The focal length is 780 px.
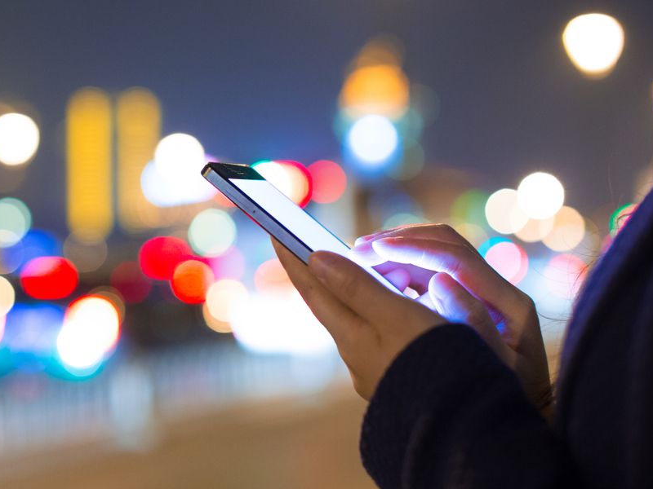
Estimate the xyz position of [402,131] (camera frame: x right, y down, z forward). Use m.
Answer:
(2.23, -3.30, 22.81)

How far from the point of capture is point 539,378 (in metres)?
1.47

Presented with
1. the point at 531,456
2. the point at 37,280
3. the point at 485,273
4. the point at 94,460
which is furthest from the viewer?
the point at 37,280

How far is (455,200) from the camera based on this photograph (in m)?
44.8

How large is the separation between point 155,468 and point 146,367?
4.85 ft

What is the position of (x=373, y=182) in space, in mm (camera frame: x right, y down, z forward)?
(1073, -1412, 17858)

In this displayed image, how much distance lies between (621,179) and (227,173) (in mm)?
1068

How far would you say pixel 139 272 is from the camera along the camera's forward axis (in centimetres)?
2708

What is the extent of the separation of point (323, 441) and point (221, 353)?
270 centimetres

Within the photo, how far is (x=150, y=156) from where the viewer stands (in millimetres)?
42942

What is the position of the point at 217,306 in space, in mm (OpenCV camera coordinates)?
(-3685, 2110, 26234)

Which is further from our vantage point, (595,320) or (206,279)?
(206,279)

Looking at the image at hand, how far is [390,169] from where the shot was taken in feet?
70.6

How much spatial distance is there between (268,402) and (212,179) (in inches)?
364

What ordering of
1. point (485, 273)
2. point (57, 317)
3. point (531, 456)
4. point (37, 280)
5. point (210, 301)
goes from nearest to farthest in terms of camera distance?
point (531, 456) → point (485, 273) → point (57, 317) → point (37, 280) → point (210, 301)

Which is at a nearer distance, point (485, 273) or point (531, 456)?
point (531, 456)

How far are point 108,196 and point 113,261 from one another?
57.5ft

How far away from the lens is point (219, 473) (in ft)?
27.8

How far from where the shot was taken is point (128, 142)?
161 ft

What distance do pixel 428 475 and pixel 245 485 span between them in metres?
7.50

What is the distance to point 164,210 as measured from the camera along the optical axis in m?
37.1

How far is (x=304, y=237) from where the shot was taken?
1540mm
